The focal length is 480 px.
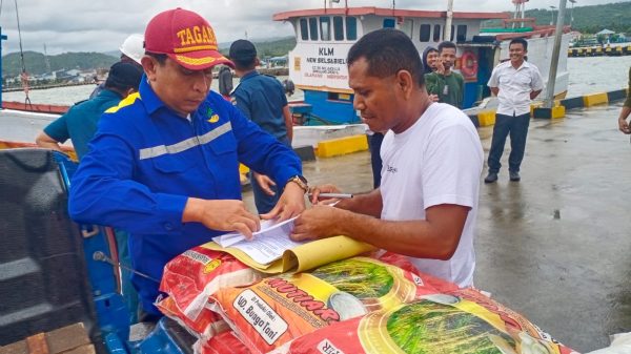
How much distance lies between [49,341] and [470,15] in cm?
1442

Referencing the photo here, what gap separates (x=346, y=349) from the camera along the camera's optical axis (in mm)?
954

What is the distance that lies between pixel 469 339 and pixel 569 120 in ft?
39.9

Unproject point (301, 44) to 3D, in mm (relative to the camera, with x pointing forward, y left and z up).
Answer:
(13852, 408, 3811)

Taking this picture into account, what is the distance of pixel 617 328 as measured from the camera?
3.01 metres

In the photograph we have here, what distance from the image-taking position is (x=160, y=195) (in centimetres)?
140

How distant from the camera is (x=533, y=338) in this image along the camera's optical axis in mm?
1020

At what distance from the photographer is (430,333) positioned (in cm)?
96

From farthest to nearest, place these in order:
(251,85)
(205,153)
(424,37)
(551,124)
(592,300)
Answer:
(424,37) → (551,124) → (251,85) → (592,300) → (205,153)

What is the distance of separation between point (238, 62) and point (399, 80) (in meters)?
2.94

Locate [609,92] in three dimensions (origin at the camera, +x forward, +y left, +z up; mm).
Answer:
(14906, -9097, 2604)

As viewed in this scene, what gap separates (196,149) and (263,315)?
2.38 feet

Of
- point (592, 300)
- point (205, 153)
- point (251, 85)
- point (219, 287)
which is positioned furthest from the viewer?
point (251, 85)

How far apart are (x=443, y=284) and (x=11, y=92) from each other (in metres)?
46.3

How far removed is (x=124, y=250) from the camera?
119 inches

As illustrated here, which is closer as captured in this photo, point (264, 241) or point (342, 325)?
point (342, 325)

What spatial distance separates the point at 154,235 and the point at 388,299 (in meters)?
0.86

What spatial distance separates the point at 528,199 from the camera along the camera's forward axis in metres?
5.73

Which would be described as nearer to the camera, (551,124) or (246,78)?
(246,78)

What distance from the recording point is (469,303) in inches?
43.3

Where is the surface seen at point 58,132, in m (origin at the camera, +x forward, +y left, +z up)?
(3.45, 1.84, 0.32)

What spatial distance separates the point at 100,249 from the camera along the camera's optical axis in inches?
69.4

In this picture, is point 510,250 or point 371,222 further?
point 510,250
